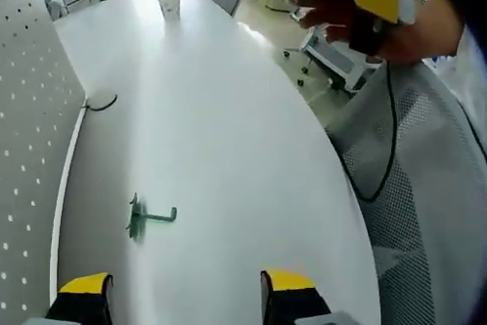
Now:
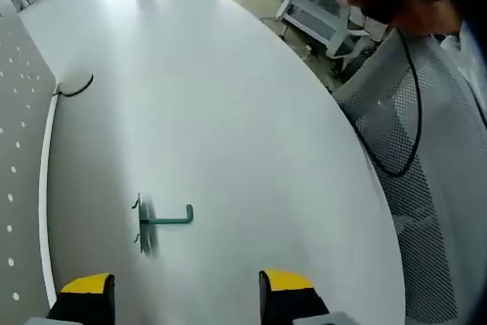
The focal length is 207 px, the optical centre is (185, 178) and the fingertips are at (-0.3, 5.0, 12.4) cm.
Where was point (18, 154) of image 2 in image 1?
[37, 155]
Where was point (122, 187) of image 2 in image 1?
[126, 188]
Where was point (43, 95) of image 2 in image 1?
[72, 106]
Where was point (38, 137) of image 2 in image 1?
[63, 143]
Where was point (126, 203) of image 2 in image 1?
[126, 200]
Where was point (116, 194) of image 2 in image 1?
[120, 192]
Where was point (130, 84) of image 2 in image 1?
[147, 105]
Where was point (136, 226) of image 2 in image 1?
[129, 218]
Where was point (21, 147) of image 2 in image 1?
[40, 149]
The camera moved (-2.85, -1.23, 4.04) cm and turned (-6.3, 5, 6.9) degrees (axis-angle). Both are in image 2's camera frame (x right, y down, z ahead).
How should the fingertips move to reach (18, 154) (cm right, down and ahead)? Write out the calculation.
Match in image 1: (37, 155)
Lens distortion: too large to triangulate
Depth ≈ 14.2 cm
Right of the camera ≈ -15.2 cm
Down from the camera ≈ -2.2 cm
From the fingertips = (right, down, depth) − fingertips = (-15.2, -2.2, 14.2) − (-0.3, 5.0, 12.4) = (-14.9, -7.2, 1.8) cm
Between the fingers? no
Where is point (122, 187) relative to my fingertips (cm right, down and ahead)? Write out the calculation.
Match in image 1: (126, 188)
Lens distortion: small
Corrected for the turn = (126, 188) rotated by (6.3, -5, -6.9) degrees = (106, 174)
Disparity in x = 106 − 122 = -16 px
Pixels from centre = 106 − 185 = -79 px
Depth = (focal length × move right − pixels from centre × move ahead) / disparity = (207 × (-2.85) − (-79) × 4.04) / (-16) = (-589.95 − (-319.16)) / (-16) = -270.79 / (-16) = 16.9 cm
Right of the camera ≈ -5.3 cm
Down from the camera ≈ 0.8 cm
From the fingertips = (right, down, depth) − fingertips = (-5.3, 0.8, 16.9) − (-0.3, 5.0, 12.4) = (-5.0, -4.2, 4.5) cm
Between the fingers? no
